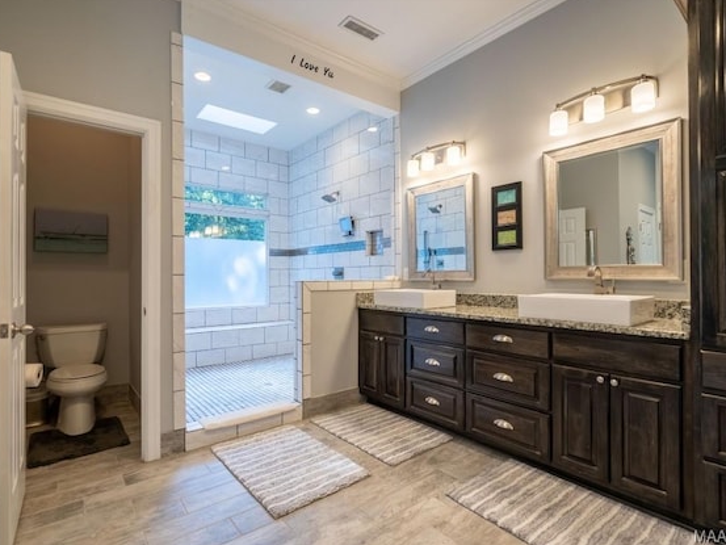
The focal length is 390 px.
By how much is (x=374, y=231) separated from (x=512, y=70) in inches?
74.5

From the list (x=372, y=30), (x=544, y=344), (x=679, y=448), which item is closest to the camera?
(x=679, y=448)

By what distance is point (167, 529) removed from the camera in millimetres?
1710

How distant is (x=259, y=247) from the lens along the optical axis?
5.60 metres

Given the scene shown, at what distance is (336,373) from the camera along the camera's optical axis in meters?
3.24

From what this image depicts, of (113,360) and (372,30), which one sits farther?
(113,360)

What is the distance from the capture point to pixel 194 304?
511cm

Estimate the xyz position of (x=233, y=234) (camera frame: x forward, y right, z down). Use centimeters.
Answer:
(539, -181, -53)

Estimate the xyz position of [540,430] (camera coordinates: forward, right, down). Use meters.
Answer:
(2.16, 0.98, 0.87)

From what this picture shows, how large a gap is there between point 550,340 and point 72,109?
2.89 meters

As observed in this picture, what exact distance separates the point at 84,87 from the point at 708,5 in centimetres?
301

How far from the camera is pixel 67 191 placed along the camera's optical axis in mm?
3257

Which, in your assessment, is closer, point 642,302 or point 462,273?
point 642,302

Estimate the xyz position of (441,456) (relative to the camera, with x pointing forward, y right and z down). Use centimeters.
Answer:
(241, 48, 113)

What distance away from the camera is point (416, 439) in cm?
263

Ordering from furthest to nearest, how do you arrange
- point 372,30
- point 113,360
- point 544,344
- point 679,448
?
point 113,360, point 372,30, point 544,344, point 679,448

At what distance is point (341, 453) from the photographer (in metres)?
2.43

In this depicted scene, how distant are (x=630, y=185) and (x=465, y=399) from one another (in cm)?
163

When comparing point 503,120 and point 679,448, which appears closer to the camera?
point 679,448

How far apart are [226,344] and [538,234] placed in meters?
3.78

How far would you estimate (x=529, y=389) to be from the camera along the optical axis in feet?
7.23

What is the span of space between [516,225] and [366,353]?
5.11ft

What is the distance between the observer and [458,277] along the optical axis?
10.5 feet
